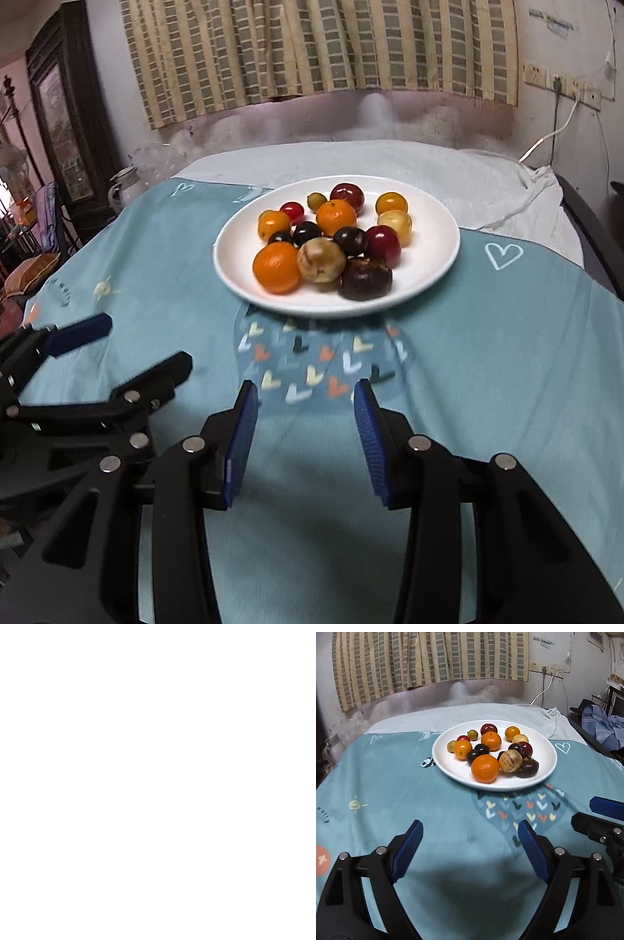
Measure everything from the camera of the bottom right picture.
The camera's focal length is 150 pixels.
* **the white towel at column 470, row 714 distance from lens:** 49.6 cm.
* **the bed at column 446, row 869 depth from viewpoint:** 15.6 cm.
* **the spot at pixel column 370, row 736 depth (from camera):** 44.2 cm.
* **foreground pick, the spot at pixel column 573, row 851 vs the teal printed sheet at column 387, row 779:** The spot at pixel column 573, row 851.
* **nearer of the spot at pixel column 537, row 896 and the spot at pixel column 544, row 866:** The spot at pixel column 544, row 866.
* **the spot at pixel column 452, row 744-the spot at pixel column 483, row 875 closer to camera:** The spot at pixel column 483, row 875.
